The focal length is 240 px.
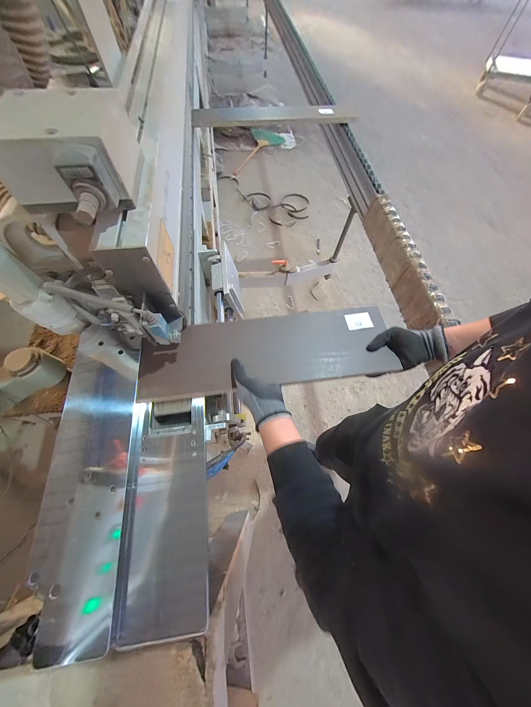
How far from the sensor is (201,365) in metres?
0.511

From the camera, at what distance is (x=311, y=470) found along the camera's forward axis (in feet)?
1.165

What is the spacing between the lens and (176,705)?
0.322 meters

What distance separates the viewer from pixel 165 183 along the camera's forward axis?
48.1 centimetres

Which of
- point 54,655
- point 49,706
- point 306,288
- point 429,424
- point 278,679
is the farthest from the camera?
point 306,288

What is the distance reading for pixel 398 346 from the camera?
1.666 ft

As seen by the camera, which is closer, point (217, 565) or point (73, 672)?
point (73, 672)

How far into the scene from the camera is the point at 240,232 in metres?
2.126

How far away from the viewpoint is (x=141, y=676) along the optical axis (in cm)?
32.9

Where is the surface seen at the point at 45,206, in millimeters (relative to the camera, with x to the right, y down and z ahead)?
(-330, -220, 353)

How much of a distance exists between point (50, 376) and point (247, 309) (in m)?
1.245

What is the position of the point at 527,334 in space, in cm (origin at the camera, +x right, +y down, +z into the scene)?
(23.5, -1.7, 21.1)

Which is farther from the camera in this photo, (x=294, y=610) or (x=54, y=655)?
(x=294, y=610)

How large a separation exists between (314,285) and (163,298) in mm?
1561

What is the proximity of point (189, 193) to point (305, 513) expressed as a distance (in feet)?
2.972

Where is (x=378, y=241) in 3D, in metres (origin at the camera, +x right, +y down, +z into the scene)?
(0.411, -0.408, 0.861)

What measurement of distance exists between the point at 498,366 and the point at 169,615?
1.066 meters

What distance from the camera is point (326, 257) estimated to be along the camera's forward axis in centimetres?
193.8

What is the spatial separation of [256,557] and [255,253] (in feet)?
6.682

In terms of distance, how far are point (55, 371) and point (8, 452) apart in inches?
48.26

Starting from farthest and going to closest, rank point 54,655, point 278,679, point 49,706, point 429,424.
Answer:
1. point 278,679
2. point 54,655
3. point 49,706
4. point 429,424

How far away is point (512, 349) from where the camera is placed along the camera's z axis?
21.6cm

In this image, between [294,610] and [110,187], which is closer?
[110,187]
